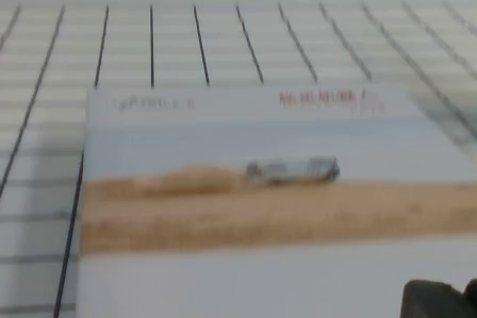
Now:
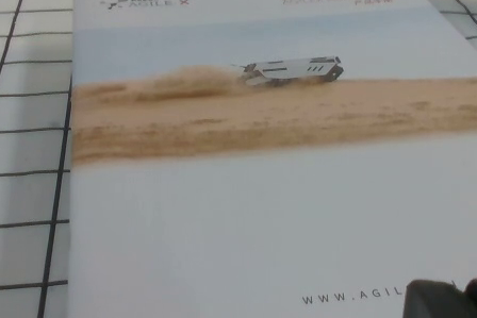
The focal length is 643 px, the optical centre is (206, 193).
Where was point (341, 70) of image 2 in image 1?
[338, 171]
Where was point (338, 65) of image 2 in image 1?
[335, 165]
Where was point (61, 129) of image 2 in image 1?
[68, 218]
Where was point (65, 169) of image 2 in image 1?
[71, 257]
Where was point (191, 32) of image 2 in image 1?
[196, 130]
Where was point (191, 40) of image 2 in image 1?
[196, 138]
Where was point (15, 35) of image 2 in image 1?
[28, 127]
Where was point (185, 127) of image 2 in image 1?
[190, 220]
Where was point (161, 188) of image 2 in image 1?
[165, 280]
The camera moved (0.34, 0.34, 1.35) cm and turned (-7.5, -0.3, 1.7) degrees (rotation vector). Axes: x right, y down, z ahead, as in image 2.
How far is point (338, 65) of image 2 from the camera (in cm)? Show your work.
Match in image 1: (335, 165)
Lens distortion: small
With the camera's turn undone = (335, 165) rotated by (7.5, 0.3, -1.7) degrees = (338, 76)
Disparity in y = 76 - 65 = 11 px
Pixels from centre = 76 - 193 = -117 px
Depth = (focal length * move down - pixels from centre * move ahead) / disparity = (643 * 0.34 - (-117) * 1.35) / 11 = (218.62 - (-157.95)) / 11 = 376.57 / 11 = 34.2 cm
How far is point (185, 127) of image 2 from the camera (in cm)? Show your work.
Match in image 1: (190, 220)
Lens distortion: small
With the camera's turn undone = (190, 220) rotated by (7.5, 0.3, -1.7) degrees = (193, 136)
Disparity in y = 136 - 127 = 9 px, too small to triangulate
Depth: about 29.2 cm
